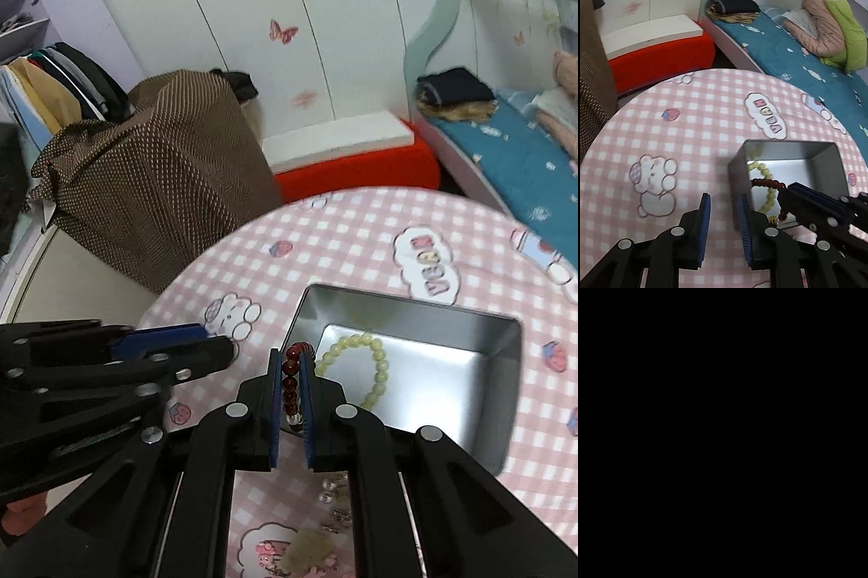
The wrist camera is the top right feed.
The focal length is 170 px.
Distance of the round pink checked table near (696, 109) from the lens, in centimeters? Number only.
26.0

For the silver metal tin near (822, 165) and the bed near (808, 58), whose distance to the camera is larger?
bed

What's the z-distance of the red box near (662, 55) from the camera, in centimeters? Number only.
87.7

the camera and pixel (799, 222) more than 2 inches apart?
yes

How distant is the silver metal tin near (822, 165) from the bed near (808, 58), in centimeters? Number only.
107.9

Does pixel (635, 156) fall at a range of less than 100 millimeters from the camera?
no

